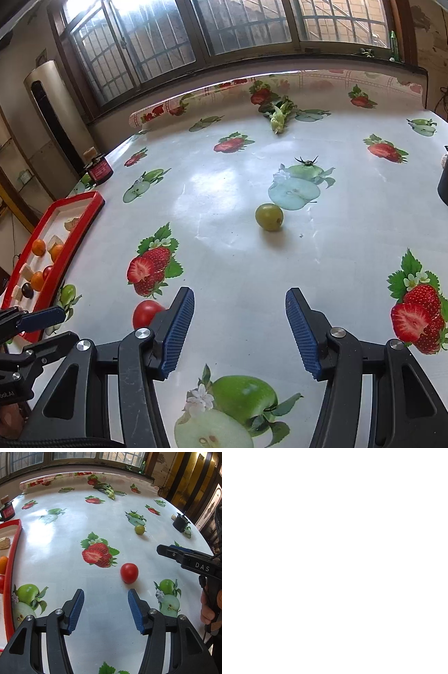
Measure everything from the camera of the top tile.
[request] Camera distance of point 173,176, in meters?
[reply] 0.342m.
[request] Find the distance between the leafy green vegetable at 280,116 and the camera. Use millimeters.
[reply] 350mm.
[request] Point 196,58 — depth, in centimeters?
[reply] 115.5cm.
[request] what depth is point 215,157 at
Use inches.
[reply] 13.7in.
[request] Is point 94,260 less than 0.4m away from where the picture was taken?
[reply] Yes.
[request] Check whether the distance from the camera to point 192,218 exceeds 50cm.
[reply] No.
